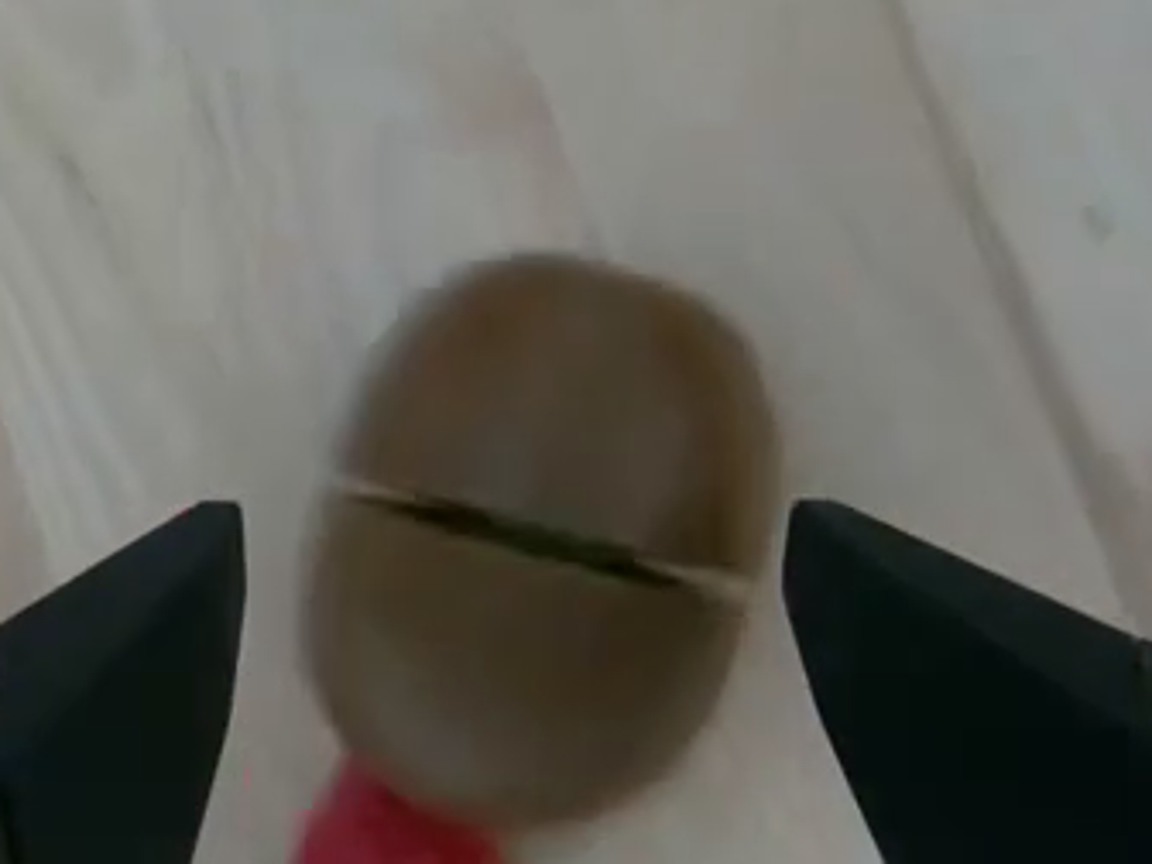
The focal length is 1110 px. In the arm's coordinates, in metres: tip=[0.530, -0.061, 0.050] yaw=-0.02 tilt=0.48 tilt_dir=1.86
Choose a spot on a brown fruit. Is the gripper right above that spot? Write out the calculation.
Brown fruit: pixel (564, 409)
Going straight down, the gripper lands at: (527, 559)
Error right in the image ≈ 0.004 m
Error up in the image ≈ 0.015 m
Image right, in the arm's axes = (cos(yaw), sin(yaw)) = (cos(-0.02), sin(-0.02)) = (1.000, -0.020)
Image up, in the arm's axes = (-sin(yaw), cos(yaw)) = (0.020, 1.000)
Move = error right × image right + error up × image up = 0.004 × (1.000, -0.020) + 0.015 × (0.020, 1.000) = (0.004, 0.015) m
New position = tip + move = (0.530, -0.061) + (0.004, 0.015) = (0.534, -0.046) m
Distance to move = √(0.004² + 0.015²) = 0.016 m
Lined up (within 0.02 m)? 0.016 < 0.02, so yes
